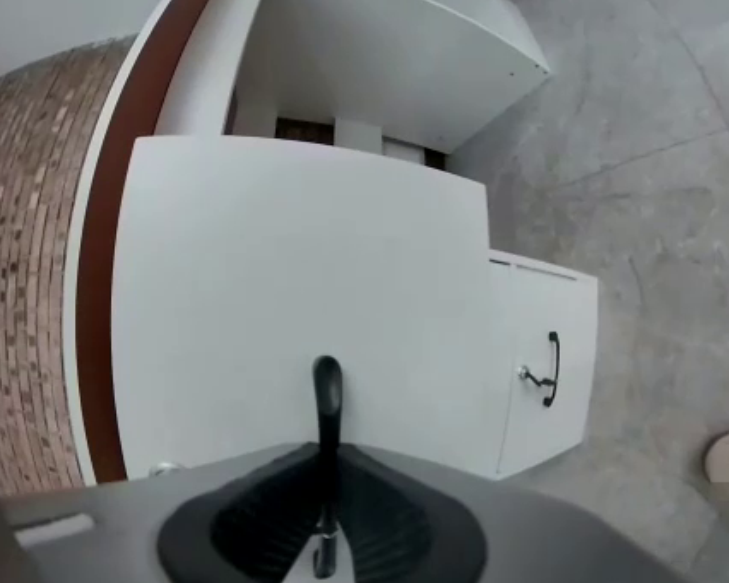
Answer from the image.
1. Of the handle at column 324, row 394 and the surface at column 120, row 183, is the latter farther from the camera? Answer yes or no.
yes
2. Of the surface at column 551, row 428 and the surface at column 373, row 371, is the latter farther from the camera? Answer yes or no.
no
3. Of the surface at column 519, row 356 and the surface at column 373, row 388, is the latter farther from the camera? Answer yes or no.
no
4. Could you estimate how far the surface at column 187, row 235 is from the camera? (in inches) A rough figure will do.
approx. 4 inches
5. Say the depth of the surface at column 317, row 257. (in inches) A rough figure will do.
approx. 4 inches
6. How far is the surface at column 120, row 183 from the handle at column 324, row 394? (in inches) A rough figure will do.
approx. 10 inches
